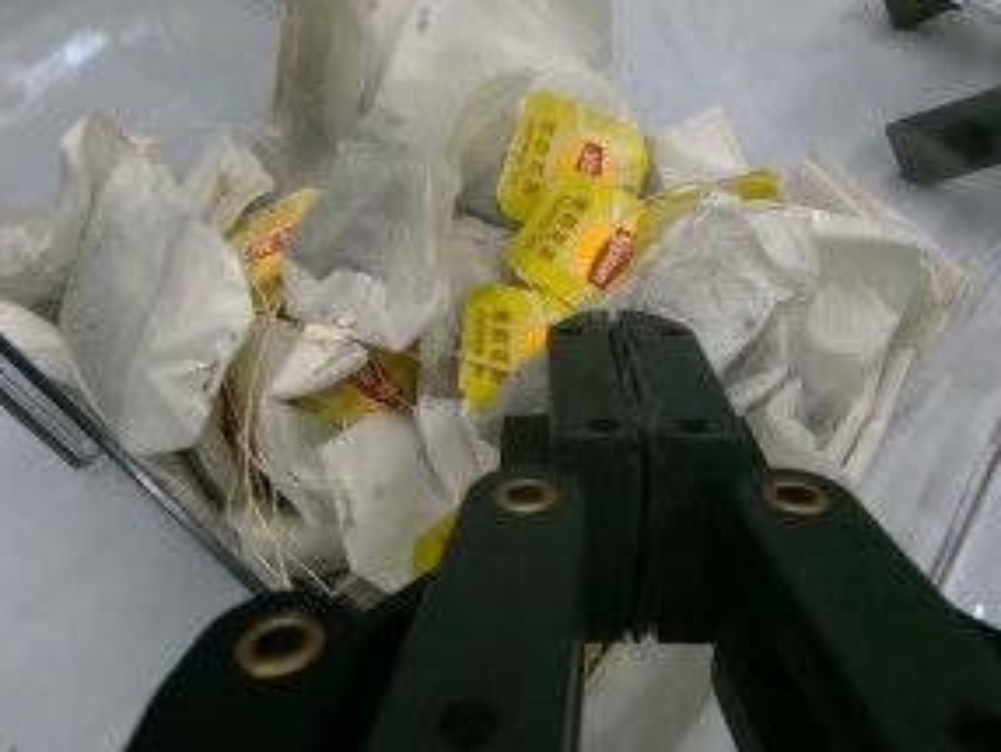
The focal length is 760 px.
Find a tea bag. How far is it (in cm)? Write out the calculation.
Location: (155, 316)
Edge pixels: (102, 414), (193, 217)
Apparent size = sqrt((193 - 102)^2 + (414 - 217)^2) = 217 px
Physical size ≈ 3.8 cm
Depth = focal length * physical size / apparent size = 760 * 3.8 / 217 = 13.3 cm
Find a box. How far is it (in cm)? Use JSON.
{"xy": [103, 12], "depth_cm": 25.6}
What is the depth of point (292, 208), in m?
0.16
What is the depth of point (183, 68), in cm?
24.6
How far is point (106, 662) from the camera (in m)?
0.15
